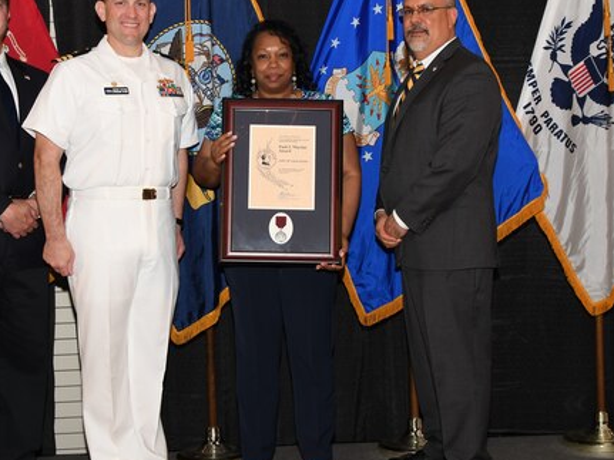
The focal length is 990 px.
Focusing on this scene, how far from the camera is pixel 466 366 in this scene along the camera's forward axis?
3.66 metres

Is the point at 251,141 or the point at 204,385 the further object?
the point at 204,385

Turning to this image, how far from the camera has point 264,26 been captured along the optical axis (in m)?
3.87

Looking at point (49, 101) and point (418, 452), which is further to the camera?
point (418, 452)

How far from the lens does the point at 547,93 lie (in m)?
4.45

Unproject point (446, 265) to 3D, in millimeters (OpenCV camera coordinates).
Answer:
(508, 129, 3631)

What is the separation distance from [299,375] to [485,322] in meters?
0.73

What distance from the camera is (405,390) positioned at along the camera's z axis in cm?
480

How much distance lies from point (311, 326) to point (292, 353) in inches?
5.2

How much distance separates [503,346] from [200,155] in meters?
1.90

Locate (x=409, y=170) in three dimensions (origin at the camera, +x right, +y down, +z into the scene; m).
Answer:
(0.38, -0.22, 3.72)

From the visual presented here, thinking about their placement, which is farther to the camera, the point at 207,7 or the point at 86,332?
the point at 207,7

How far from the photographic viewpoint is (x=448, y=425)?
3.70m

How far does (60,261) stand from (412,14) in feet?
5.20

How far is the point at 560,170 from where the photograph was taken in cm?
448

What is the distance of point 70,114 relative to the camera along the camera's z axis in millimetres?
3458

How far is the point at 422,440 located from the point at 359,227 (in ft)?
3.30

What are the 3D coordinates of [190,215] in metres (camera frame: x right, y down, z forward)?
(-0.52, -0.06, 4.39)

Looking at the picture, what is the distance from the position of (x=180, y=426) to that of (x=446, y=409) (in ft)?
5.07

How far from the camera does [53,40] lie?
4.54 m

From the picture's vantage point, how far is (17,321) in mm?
3833
